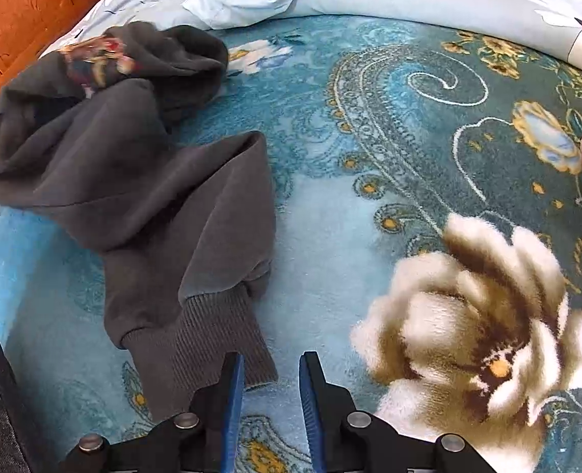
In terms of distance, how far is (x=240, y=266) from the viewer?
0.582 feet

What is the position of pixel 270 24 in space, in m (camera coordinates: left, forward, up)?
(0.022, 0.372, 0.304)

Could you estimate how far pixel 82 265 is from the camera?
25.0 centimetres

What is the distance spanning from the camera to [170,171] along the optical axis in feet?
0.747

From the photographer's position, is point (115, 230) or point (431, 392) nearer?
point (431, 392)

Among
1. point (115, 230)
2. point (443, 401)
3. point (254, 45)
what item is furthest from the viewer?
point (254, 45)

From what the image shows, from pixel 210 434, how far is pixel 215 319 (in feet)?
0.336

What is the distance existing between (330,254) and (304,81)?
189 mm

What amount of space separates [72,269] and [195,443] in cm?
26.8

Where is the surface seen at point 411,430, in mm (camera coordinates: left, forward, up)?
(-66, 133, -99)

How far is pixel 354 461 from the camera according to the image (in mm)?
62

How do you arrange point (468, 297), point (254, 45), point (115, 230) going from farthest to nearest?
1. point (254, 45)
2. point (115, 230)
3. point (468, 297)

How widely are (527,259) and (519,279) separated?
0.054 feet

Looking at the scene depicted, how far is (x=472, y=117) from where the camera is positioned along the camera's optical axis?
222mm

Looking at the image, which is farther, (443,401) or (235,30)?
(235,30)

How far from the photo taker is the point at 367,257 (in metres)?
0.186

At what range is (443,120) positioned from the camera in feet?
0.742

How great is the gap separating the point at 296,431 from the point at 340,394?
8.3 cm

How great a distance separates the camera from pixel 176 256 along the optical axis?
0.684 ft

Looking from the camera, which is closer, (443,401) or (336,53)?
(443,401)

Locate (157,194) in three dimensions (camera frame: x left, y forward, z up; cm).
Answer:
(9.8, 21.6, 3.3)

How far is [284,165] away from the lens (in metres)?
0.236

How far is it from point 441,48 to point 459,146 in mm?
160
